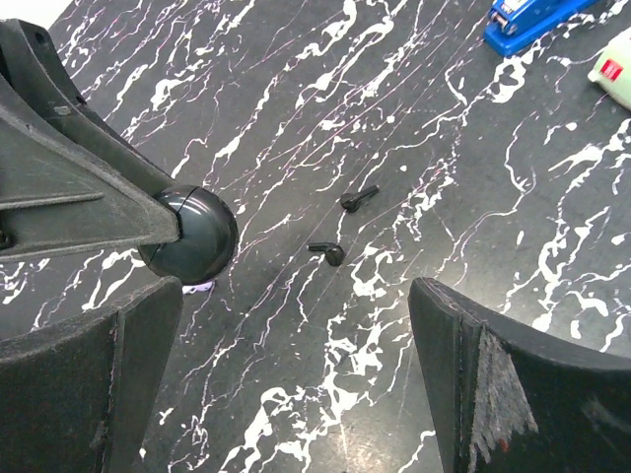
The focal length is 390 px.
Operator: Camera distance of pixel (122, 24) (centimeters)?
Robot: About 48.5 centimeters
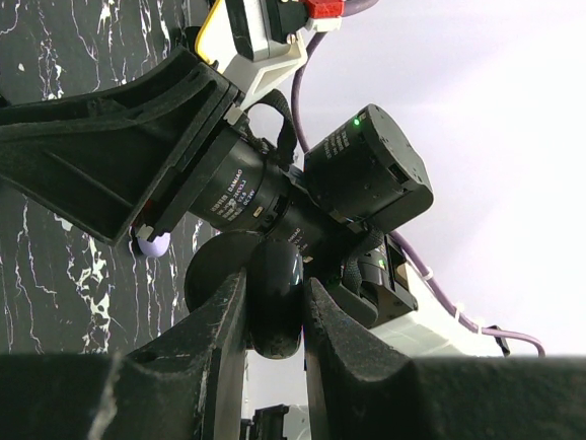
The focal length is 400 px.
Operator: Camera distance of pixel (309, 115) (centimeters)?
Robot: About 82.3 centimeters
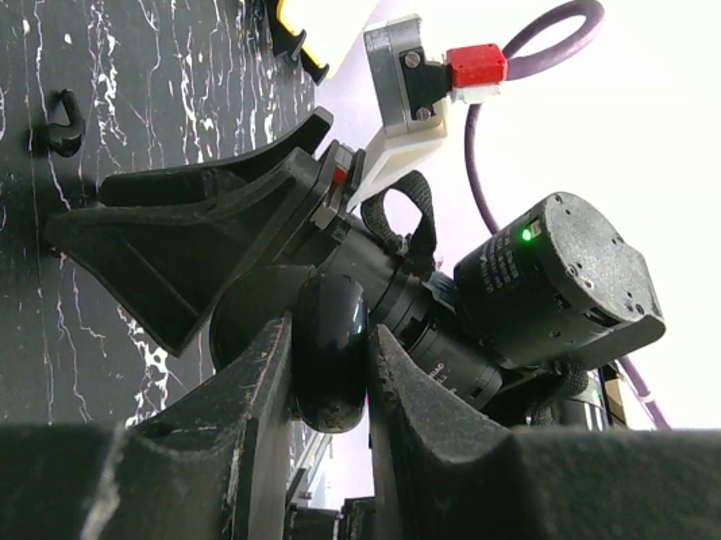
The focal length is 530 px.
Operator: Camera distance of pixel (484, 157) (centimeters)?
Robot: About 80.0 centimeters
